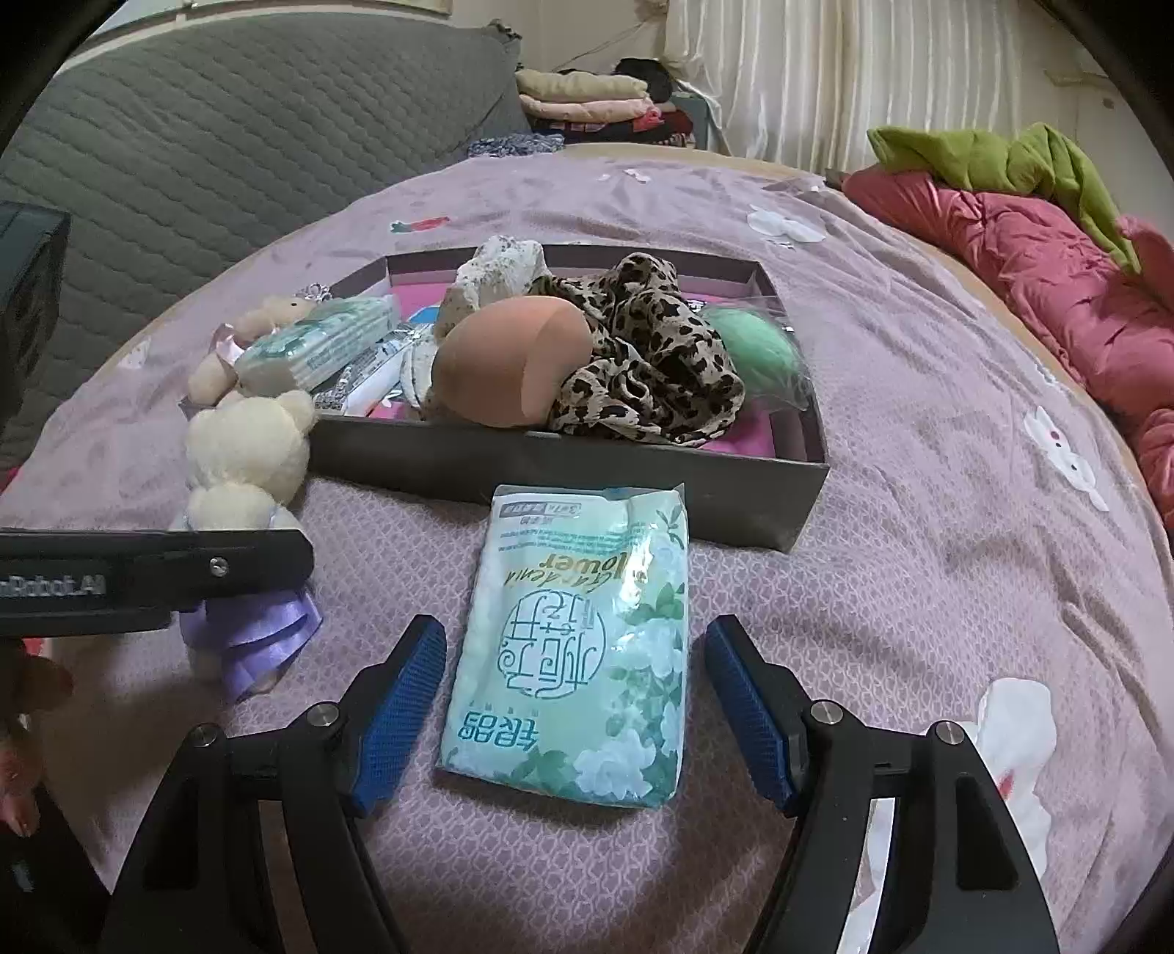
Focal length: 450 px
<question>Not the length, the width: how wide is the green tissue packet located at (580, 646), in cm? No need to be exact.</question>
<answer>approx. 5 cm</answer>
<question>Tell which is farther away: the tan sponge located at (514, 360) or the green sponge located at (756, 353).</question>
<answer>the green sponge</answer>
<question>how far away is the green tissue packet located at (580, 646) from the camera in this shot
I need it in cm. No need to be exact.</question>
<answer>approx. 9 cm</answer>
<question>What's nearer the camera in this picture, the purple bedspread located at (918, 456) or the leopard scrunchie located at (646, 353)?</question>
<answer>the leopard scrunchie</answer>
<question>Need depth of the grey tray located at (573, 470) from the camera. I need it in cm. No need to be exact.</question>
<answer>approx. 13 cm</answer>
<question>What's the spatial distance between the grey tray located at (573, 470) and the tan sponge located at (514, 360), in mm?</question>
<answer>approx. 39 mm</answer>
